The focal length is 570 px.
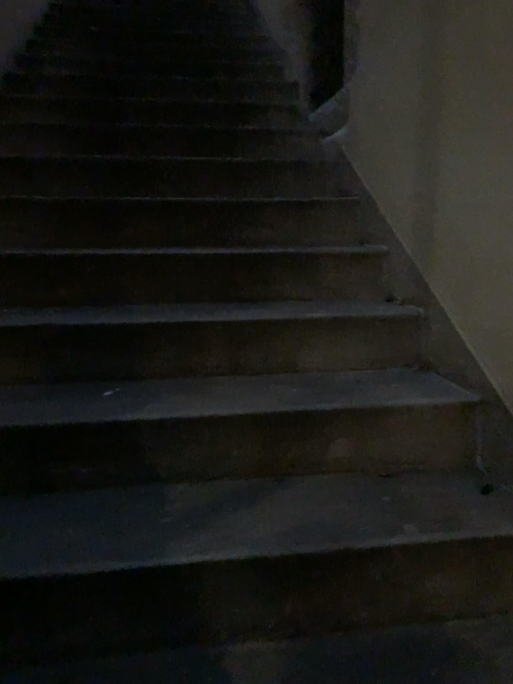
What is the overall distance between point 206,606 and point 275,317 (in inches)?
33.5

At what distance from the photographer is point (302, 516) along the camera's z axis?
4.00 feet

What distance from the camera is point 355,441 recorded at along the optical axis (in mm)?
1426

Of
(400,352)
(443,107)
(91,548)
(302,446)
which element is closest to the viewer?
(91,548)

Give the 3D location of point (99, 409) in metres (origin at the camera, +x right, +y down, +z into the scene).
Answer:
(-0.38, 0.18, 1.39)

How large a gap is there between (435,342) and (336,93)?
1.54 m

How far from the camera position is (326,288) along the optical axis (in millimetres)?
1979

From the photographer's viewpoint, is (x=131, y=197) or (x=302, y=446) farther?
(x=131, y=197)

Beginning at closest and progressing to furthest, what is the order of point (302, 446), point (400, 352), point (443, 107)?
point (302, 446) < point (443, 107) < point (400, 352)

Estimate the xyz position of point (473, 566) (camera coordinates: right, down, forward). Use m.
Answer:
(0.44, 0.47, 1.16)

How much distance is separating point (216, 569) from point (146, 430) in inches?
15.3

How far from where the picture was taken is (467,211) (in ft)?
4.87

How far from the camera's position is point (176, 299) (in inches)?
75.1

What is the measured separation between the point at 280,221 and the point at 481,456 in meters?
1.22

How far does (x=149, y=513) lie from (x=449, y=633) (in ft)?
2.13

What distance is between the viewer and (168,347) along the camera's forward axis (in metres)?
1.64

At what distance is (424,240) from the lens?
5.74 feet

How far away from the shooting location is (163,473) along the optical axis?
137cm

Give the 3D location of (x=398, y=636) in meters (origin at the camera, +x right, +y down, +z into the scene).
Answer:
(0.28, 0.59, 1.11)

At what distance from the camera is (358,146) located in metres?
2.35

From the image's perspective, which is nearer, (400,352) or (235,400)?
(235,400)

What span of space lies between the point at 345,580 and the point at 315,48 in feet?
9.91

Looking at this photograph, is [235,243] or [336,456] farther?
[235,243]
